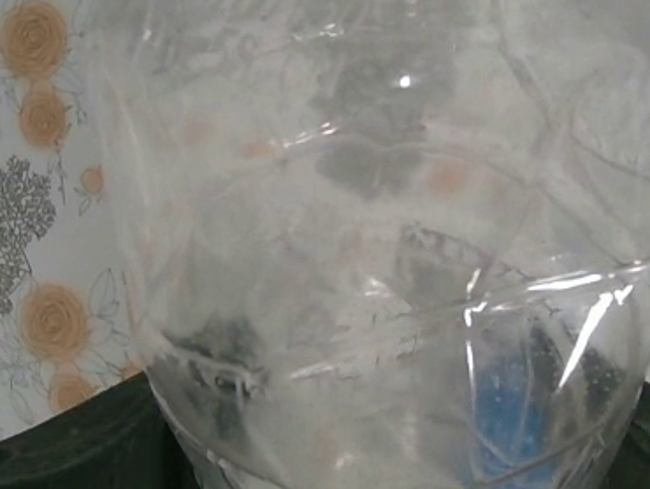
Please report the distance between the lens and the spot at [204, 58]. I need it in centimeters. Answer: Roughly 35.1 cm.
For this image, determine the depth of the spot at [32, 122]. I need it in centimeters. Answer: Roughly 37.0 cm.
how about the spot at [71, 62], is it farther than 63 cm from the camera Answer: No.
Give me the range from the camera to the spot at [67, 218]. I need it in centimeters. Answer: Roughly 36.8 cm.
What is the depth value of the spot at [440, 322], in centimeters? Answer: Roughly 32.4 cm.
